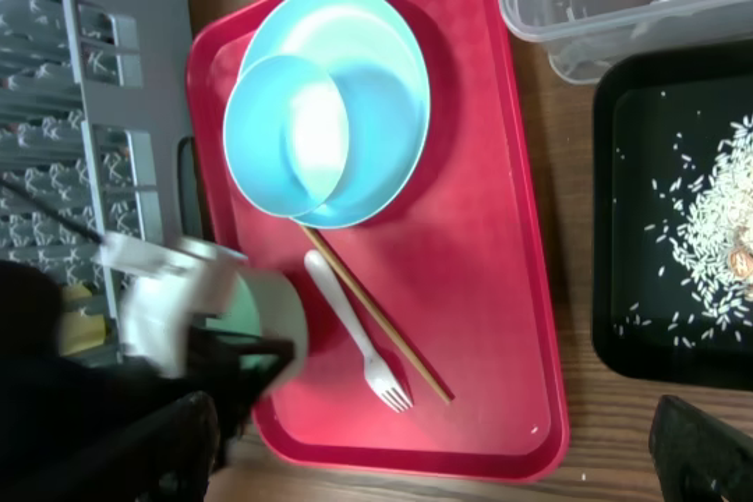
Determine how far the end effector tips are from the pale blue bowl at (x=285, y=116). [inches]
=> 13.7
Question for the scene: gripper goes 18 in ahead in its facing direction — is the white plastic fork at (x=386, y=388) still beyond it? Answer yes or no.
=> No.
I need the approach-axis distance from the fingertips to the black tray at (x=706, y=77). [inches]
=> 8.3
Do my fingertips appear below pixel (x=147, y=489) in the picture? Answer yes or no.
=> No.
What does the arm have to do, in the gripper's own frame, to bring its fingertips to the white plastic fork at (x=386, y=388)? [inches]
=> 1.6 to the left, 7.4 down, 8.7 forward
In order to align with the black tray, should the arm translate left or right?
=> right
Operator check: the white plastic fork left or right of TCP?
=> left
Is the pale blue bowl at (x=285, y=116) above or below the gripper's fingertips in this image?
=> Above.
